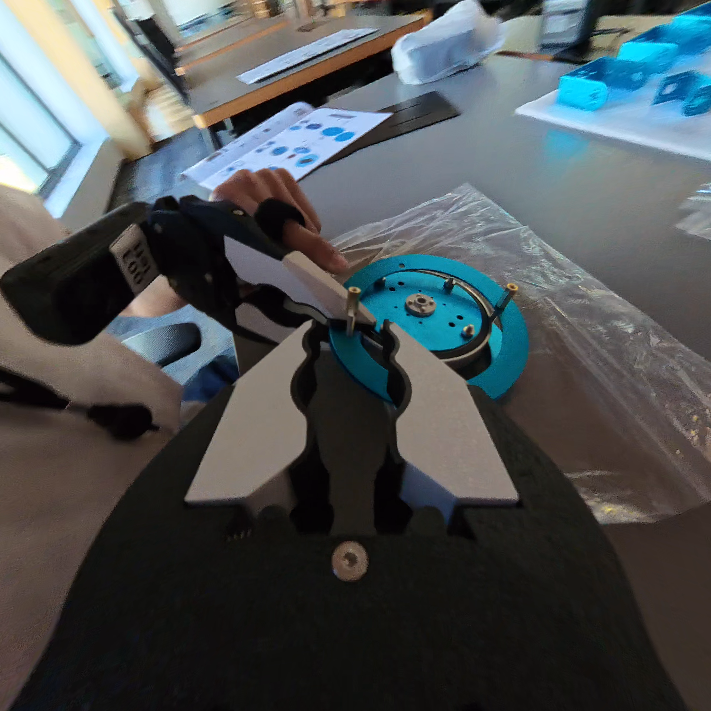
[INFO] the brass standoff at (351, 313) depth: 17.0 centimeters
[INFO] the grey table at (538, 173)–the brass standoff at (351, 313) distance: 28.5 centimeters
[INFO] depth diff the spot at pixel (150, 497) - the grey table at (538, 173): -24.3 centimeters
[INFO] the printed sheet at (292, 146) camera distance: 51.7 centimeters
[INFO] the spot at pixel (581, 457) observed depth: 15.5 centimeters
